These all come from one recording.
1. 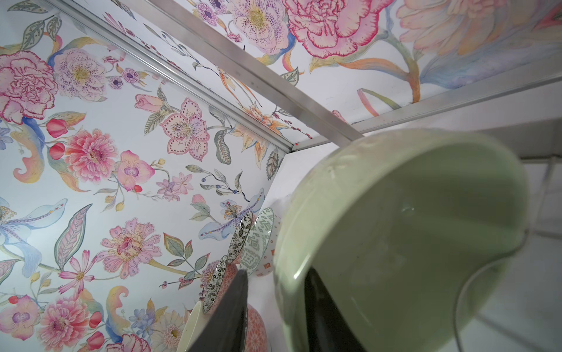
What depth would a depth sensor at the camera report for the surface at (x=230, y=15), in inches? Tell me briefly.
The surface at (x=230, y=15) sits 12.4 inches from the camera.
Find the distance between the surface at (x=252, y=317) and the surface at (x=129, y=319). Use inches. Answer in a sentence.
Going straight from the surface at (x=252, y=317) to the surface at (x=129, y=319) covers 20.4 inches.
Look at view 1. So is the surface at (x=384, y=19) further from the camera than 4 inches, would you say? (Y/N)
Y
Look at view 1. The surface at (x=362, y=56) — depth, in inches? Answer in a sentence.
Measured from the camera, the surface at (x=362, y=56) is 10.4 inches away.
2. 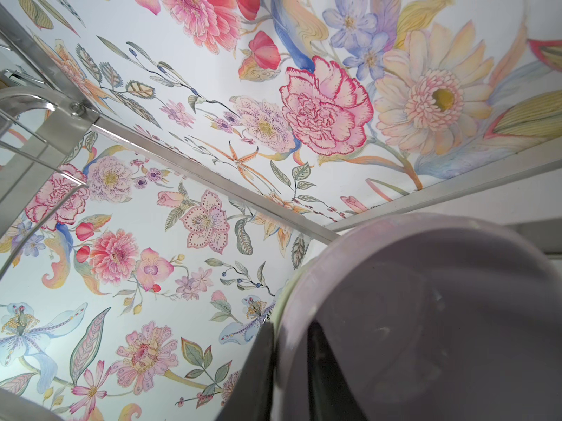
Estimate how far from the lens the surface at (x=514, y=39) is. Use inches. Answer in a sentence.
Measured from the camera, the surface at (x=514, y=39) is 6.0 inches away.
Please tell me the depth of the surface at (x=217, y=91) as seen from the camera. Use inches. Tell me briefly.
The depth at the surface at (x=217, y=91) is 14.4 inches.
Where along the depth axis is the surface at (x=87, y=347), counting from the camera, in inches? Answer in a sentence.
The camera sees the surface at (x=87, y=347) at a depth of 24.1 inches.
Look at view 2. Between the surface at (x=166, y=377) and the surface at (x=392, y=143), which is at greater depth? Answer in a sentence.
As for the surface at (x=166, y=377) and the surface at (x=392, y=143), the farther away is the surface at (x=166, y=377).
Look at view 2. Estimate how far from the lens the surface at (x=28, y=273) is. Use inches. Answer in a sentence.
In camera coordinates, the surface at (x=28, y=273) has a depth of 24.2 inches.
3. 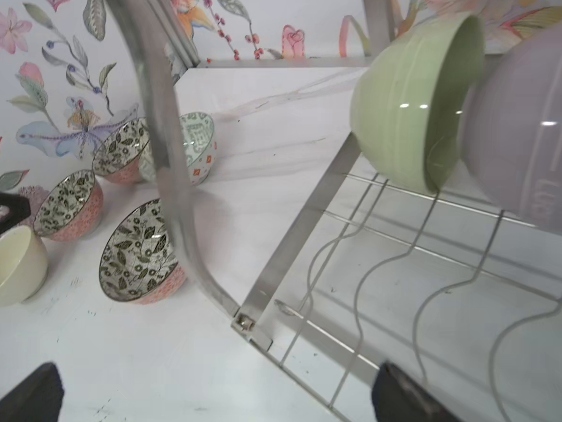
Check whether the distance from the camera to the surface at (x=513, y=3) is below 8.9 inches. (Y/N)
N
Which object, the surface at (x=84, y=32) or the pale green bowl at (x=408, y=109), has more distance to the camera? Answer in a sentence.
From the camera's viewpoint, the farther of the surface at (x=84, y=32) and the pale green bowl at (x=408, y=109) is the surface at (x=84, y=32).
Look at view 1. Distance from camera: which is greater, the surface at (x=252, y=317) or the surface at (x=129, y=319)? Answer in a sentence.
Measured from the camera, the farther of the surface at (x=252, y=317) and the surface at (x=129, y=319) is the surface at (x=129, y=319).
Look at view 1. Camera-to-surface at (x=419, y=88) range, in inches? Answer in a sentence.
The camera sees the surface at (x=419, y=88) at a depth of 10.2 inches.
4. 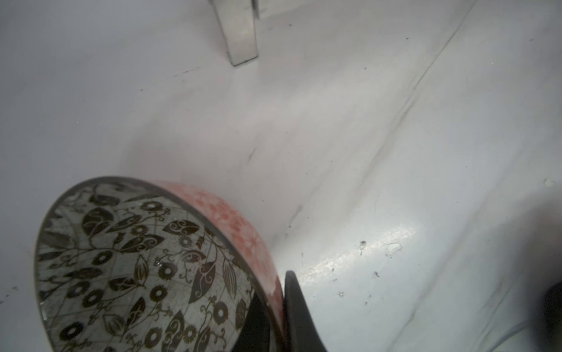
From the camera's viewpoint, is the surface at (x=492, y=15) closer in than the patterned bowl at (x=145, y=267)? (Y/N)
N
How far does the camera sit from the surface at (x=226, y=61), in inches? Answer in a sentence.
The surface at (x=226, y=61) lies at roughly 5.7 inches from the camera.
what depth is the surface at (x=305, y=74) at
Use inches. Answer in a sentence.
The camera is separated from the surface at (x=305, y=74) by 5.8 inches.
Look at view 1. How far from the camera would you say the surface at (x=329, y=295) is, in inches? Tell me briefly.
The surface at (x=329, y=295) is at a depth of 2.9 inches.
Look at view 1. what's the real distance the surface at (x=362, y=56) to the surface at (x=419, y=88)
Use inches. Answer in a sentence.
The 3D distance between the surface at (x=362, y=56) and the surface at (x=419, y=88) comes to 3.3 inches.
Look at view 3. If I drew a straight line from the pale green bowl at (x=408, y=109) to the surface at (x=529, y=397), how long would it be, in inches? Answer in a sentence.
The actual distance between the pale green bowl at (x=408, y=109) and the surface at (x=529, y=397) is close to 6.8 inches.
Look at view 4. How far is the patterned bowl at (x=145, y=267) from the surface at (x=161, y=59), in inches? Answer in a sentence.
The estimated distance from the surface at (x=161, y=59) to the patterned bowl at (x=145, y=267) is 5.2 inches.
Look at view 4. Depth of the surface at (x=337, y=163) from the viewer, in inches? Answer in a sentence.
The z-distance from the camera to the surface at (x=337, y=163) is 5.9 inches.
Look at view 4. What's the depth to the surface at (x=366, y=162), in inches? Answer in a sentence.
Measured from the camera, the surface at (x=366, y=162) is 5.9 inches away.
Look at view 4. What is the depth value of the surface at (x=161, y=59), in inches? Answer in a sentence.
The estimated depth of the surface at (x=161, y=59) from the camera is 5.6 inches.
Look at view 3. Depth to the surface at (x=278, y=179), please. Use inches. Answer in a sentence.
The camera sees the surface at (x=278, y=179) at a depth of 15.3 inches.
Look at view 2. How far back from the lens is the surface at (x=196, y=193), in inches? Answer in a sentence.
From the lens, the surface at (x=196, y=193) is about 28.4 inches away.
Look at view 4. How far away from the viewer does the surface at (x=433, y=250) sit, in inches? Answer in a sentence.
The camera sees the surface at (x=433, y=250) at a depth of 6.1 inches.
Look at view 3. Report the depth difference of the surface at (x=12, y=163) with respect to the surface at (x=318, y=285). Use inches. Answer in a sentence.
The surface at (x=12, y=163) sits deeper in the scene than the surface at (x=318, y=285), by 7.1 inches.
